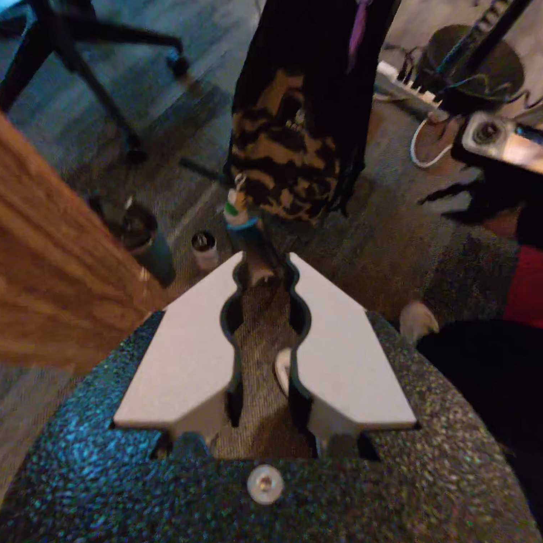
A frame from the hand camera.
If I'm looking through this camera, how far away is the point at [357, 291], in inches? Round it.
Roughly 33 in.

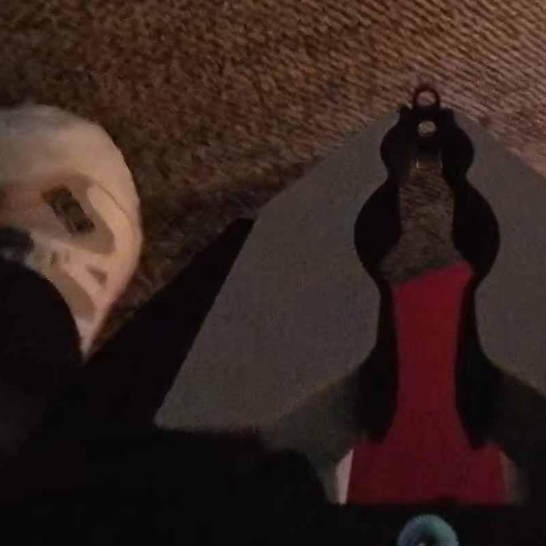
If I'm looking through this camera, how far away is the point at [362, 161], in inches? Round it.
Roughly 4 in.

